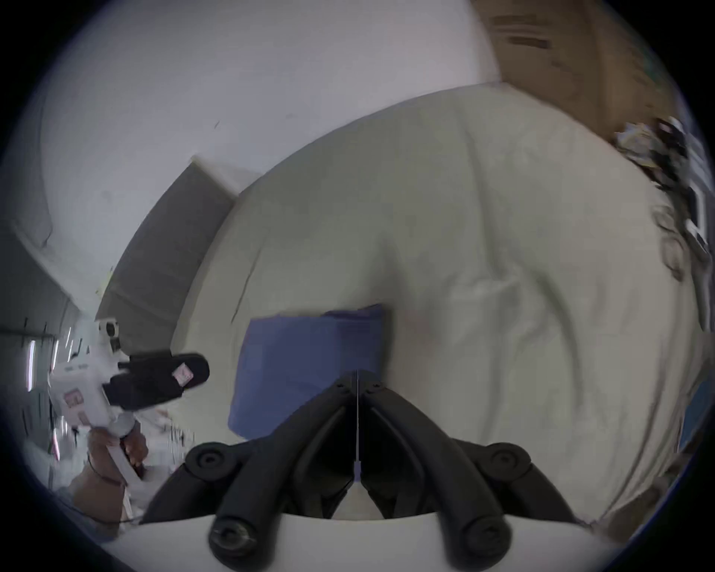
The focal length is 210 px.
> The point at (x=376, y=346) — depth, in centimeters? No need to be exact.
23
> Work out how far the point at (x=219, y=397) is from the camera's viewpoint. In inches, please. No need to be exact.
13
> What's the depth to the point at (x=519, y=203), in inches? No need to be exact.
9
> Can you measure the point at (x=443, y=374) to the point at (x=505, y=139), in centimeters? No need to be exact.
45
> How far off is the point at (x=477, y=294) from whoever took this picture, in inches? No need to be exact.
8
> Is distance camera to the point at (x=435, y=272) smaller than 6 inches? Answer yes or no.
no
